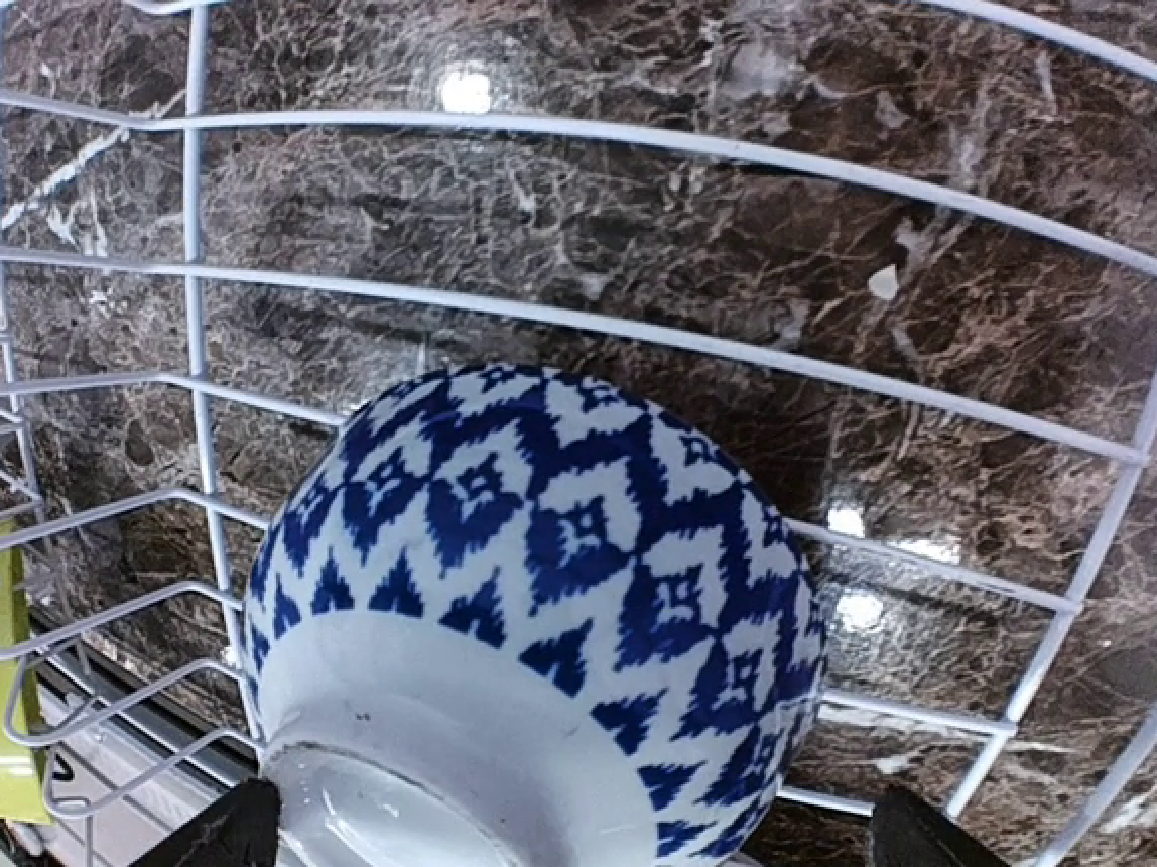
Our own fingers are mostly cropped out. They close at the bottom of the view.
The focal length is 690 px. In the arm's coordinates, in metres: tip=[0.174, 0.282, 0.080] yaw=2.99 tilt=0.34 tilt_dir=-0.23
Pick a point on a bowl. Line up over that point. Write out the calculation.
Bowl: pixel (535, 656)
Spot straight below the gripper: (574, 835)
Error right in the picture ≈ -0.006 m
Error up in the picture ≈ 0.032 m
Picture right, in the arm's axes = (cos(yaw), sin(yaw)) = (cos(2.99), sin(2.99)) = (-0.989, 0.151)
Picture up, in the arm's axes = (-sin(yaw), cos(yaw)) = (-0.151, -0.989)
Move = error right * picture right + error up * picture up = -0.006 * (-0.989, 0.151) + 0.032 * (-0.151, -0.989) = (0.001, -0.033) m
Target = tip + move = (0.174, 0.282) + (0.001, -0.033) = (0.175, 0.249) m
Distance to move = sqrt(0.001^2 + (-0.033)^2) = 0.033 m
Already lined up (within 0.02 m)? 0.033 >= 0.02, so no
